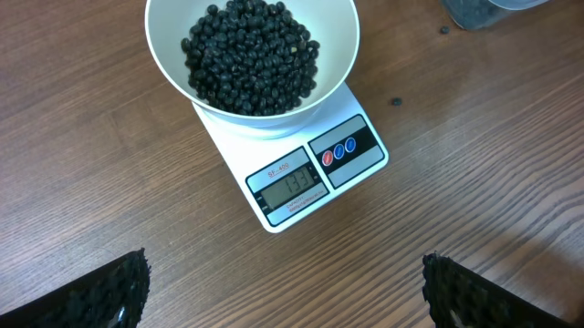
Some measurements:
distance from camera to the white scale @ [314, 173]? Give it in mm. Use a full sentence.

The white scale @ [314, 173] has a depth from the camera of 298 millimeters.

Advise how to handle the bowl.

Keep it level to avoid spilling.

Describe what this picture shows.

A white bowl of black beans sits on a white digital kitchen scale on a brown wood-grain table, with two dark gripper fingers at the bottom edge and part of a clear container at the top right.

Estimate the distance that separates the white scale @ [314, 173] and point [66, 260]. Give it in mm. Use a full sentence.

Taking depth into account, the white scale @ [314, 173] and point [66, 260] are 246 millimeters apart.

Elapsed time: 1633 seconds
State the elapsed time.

The elapsed time is 1633 seconds.

